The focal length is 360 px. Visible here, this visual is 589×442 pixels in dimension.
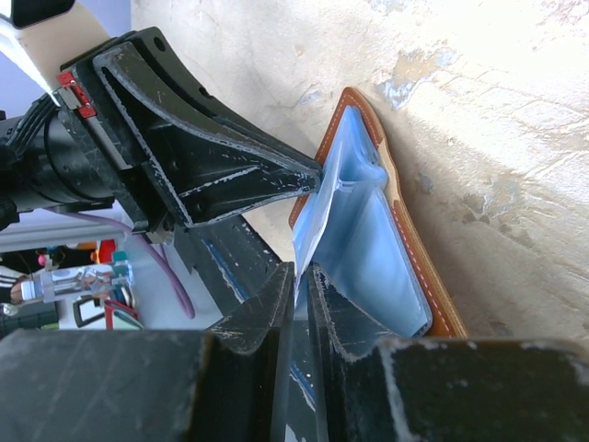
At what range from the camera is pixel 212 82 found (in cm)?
33.8

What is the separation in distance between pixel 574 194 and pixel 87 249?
1.614 metres

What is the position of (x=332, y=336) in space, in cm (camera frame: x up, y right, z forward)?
(-2.3, 0.6, 7.4)

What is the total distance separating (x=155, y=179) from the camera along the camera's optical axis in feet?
0.613

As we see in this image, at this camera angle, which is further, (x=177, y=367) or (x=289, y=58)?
(x=289, y=58)

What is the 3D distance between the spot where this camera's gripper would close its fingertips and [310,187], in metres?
0.067

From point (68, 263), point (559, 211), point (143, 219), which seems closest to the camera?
point (559, 211)

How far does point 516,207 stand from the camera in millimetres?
135

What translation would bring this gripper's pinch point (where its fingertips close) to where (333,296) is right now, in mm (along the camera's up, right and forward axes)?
(-2, 10, -47)

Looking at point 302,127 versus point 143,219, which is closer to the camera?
point 143,219

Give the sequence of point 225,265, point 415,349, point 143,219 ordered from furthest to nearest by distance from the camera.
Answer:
point 225,265
point 143,219
point 415,349

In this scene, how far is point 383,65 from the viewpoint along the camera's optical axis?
0.176 metres

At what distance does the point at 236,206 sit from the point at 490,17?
0.150 m

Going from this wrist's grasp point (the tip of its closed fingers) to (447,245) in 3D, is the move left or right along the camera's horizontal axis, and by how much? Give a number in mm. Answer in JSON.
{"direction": "right", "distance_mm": 66}

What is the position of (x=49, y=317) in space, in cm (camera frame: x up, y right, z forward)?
(-63.0, -175.7, 248.9)

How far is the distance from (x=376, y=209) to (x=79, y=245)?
5.014ft

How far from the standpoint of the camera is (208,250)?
0.378 meters

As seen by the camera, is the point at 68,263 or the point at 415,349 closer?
the point at 415,349

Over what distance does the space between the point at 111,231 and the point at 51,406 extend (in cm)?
82.2

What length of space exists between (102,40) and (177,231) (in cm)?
30.6

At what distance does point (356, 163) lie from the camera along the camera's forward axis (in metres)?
0.161

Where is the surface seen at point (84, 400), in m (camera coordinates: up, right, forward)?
(-0.015, -0.018, 0.030)

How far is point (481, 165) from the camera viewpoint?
143 millimetres

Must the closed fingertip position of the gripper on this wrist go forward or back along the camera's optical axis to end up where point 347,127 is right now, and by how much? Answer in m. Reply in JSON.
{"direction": "forward", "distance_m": 0.029}

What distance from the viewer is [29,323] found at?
243.0 centimetres

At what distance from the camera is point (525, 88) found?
127 millimetres
